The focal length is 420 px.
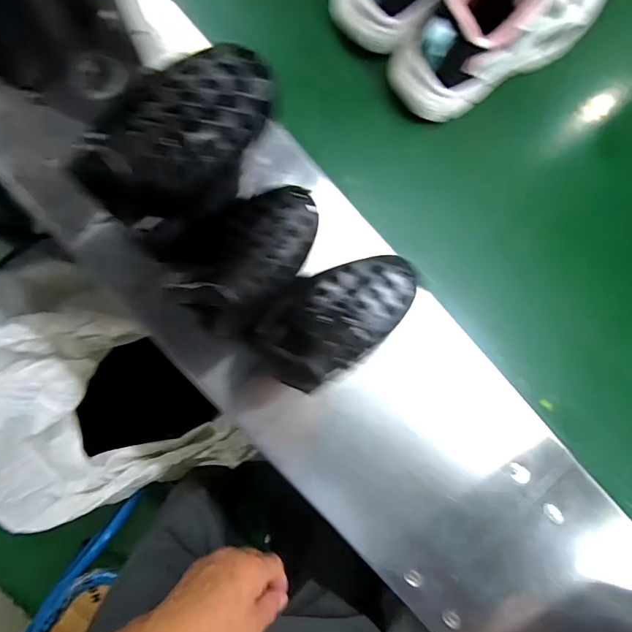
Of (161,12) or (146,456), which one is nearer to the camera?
(161,12)

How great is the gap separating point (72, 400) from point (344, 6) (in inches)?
31.62

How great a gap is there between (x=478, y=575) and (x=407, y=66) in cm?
53.3

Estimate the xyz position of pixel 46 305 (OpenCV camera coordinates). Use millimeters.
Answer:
(-531, -17, 818)

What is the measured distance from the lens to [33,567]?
1.156 m

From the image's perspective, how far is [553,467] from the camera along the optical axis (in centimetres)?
43.7

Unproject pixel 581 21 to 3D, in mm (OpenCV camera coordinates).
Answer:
(280, -308, 467)

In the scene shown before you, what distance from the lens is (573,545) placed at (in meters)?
0.451

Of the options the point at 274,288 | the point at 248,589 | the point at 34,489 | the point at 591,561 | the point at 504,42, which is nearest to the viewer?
the point at 274,288

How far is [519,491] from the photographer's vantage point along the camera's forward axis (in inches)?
17.10

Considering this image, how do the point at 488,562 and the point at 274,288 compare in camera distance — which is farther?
the point at 488,562

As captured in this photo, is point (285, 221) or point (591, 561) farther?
point (591, 561)

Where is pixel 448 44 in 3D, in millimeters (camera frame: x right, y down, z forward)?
(115, -234, 383)

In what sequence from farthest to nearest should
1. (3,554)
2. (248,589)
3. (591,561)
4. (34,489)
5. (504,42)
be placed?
(3,554) > (34,489) > (591,561) > (504,42) > (248,589)

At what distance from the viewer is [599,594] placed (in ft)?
1.510

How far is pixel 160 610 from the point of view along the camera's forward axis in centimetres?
31.4

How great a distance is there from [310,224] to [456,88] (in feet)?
0.810

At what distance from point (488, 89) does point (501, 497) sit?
0.435 m

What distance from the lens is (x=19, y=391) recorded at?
0.767 meters

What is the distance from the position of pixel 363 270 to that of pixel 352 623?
47.1 cm

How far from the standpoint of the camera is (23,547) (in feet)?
3.777

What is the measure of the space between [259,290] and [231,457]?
0.636 m

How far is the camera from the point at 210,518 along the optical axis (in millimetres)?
621
